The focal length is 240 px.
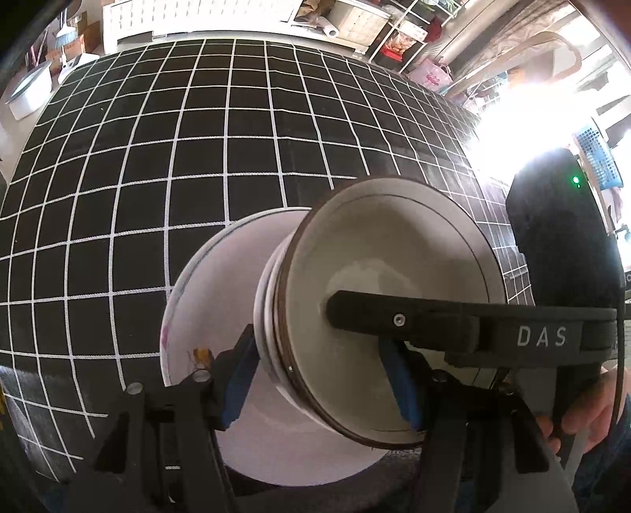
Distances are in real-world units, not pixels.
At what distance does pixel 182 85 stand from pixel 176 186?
0.149 m

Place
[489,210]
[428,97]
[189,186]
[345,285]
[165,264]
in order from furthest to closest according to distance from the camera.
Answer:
1. [428,97]
2. [489,210]
3. [189,186]
4. [165,264]
5. [345,285]

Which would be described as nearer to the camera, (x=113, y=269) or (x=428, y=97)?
(x=113, y=269)

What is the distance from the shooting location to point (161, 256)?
142 mm

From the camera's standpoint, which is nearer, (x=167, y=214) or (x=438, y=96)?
(x=167, y=214)

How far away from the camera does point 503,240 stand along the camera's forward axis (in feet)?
1.102

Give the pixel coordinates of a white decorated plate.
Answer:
[221, 284]

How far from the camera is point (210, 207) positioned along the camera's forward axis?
166 millimetres

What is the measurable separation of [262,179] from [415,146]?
0.767 feet

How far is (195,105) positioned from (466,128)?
1.840ft

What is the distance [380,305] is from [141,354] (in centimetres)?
15.0

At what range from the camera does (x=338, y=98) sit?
263mm

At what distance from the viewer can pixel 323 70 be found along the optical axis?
0.278 m

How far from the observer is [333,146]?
230 millimetres

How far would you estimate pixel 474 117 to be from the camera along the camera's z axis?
1.660ft

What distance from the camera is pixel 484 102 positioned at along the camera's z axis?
1.597 meters

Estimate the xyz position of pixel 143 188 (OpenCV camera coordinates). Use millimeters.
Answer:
(-139, -60, 147)

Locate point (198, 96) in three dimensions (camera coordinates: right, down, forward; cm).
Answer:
(-12.9, -17.9, 18.7)
